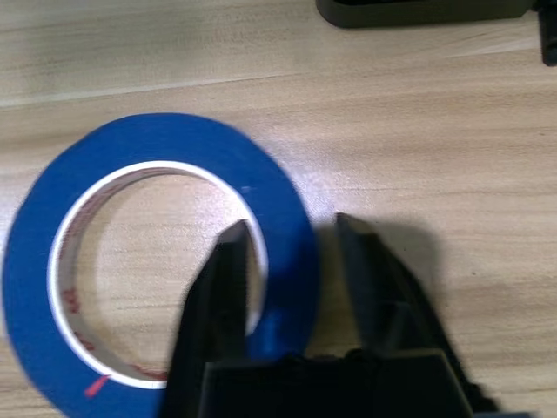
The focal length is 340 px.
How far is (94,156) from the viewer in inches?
6.78

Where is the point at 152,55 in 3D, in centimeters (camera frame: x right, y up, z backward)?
(-6.5, 8.2, -18.2)

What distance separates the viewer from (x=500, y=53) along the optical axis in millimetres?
174

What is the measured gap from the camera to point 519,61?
0.173 m

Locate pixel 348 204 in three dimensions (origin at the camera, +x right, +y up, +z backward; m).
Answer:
(0.036, 0.002, -0.168)

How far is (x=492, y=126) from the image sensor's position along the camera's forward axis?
169 millimetres

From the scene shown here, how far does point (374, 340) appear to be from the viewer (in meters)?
0.090

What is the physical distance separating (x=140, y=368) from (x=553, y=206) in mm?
214

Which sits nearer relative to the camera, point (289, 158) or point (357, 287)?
point (357, 287)

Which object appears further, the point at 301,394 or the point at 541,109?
the point at 541,109

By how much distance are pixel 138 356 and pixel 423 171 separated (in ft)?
0.546

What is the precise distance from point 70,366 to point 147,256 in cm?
6.1

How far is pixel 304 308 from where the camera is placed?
5.63 inches

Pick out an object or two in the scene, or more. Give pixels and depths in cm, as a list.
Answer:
- blue tape roll (289,288): 14.4 cm

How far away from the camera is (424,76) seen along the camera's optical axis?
174 millimetres

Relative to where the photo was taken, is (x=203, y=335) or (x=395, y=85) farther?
(x=395, y=85)

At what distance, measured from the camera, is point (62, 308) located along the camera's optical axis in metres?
0.163

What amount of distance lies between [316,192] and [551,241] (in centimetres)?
11.3
